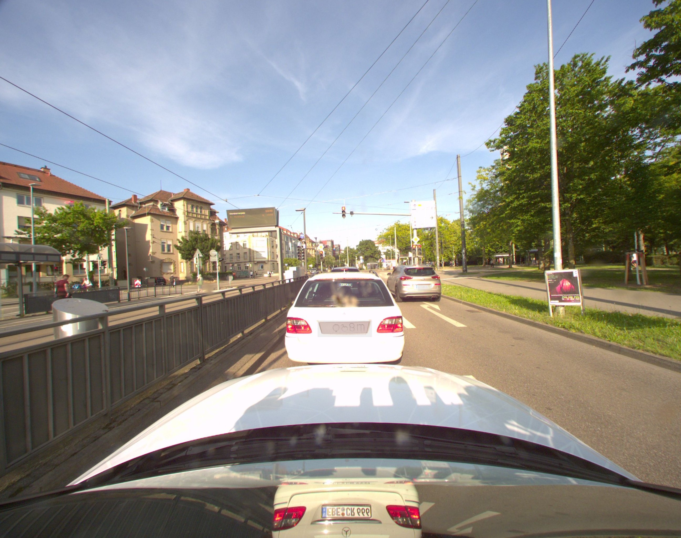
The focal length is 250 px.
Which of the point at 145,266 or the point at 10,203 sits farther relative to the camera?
the point at 145,266

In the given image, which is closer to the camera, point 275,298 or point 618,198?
point 275,298

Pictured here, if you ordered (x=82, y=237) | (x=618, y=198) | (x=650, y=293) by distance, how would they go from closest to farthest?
(x=650, y=293) < (x=618, y=198) < (x=82, y=237)

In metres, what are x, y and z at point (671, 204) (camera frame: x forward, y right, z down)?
(8.45, 10.83, -2.07)

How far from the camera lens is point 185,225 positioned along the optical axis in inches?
1866

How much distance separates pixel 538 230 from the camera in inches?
581

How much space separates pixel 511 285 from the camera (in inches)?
525

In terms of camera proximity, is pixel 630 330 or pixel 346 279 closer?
pixel 346 279

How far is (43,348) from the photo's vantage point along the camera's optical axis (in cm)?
599

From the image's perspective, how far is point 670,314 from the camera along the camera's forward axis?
5.80 m

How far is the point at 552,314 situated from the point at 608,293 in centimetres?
469

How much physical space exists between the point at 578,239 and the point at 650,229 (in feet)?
11.2

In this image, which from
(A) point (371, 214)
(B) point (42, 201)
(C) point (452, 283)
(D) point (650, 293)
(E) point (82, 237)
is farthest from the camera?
(B) point (42, 201)

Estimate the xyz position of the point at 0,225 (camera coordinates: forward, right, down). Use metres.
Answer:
(29.64, -40.05, -4.80)

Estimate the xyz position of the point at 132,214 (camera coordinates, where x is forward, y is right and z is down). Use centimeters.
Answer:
(4559, -3815, -938)

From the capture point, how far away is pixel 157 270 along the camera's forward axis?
146 ft

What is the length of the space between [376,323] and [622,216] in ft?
47.1

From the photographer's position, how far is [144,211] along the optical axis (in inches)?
1728

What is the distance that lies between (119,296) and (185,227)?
121 ft

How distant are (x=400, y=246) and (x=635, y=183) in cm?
6081

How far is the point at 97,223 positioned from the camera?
28202mm

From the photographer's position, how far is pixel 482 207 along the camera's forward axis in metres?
21.4

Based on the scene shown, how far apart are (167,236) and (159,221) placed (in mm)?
2652
